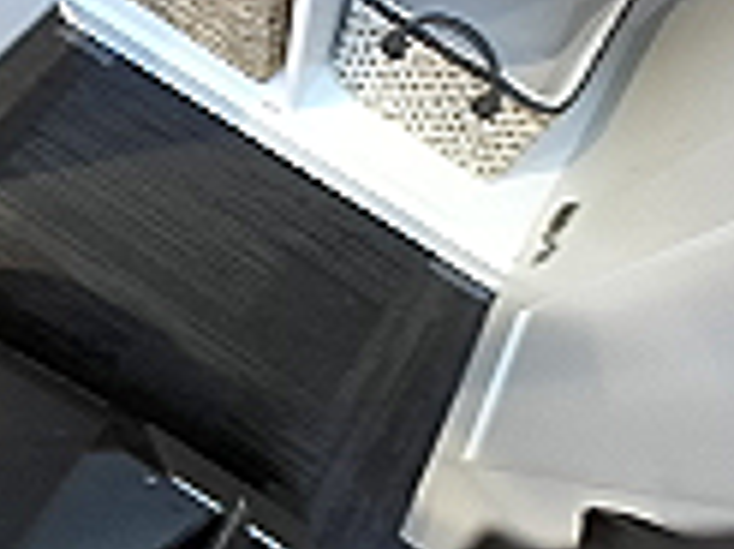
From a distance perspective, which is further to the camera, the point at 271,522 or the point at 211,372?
the point at 211,372

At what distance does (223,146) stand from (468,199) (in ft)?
1.288

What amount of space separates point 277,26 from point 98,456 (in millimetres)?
540

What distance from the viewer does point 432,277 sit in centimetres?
84.2

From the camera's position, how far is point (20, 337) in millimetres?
689

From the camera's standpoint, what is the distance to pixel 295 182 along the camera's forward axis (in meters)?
0.834

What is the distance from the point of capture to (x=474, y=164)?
76.7cm

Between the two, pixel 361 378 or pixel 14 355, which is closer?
pixel 14 355

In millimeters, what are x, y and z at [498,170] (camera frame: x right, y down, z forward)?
(184, -147, 752)

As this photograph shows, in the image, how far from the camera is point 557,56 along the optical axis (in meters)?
0.826

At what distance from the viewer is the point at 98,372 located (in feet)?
2.296

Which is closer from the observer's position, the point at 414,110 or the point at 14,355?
the point at 14,355

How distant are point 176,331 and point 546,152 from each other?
627mm

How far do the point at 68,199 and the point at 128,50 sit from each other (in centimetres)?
25.9

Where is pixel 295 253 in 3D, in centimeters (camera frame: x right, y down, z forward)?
(-11.2, -3.2, 80.3)

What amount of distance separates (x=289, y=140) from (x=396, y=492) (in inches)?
21.13

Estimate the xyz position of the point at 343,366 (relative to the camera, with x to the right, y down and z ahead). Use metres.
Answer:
(-0.036, 0.138, 0.775)

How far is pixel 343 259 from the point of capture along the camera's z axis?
818mm

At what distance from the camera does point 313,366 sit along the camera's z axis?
766 mm

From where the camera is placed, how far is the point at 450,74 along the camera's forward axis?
2.140 feet

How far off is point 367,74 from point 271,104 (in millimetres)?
150
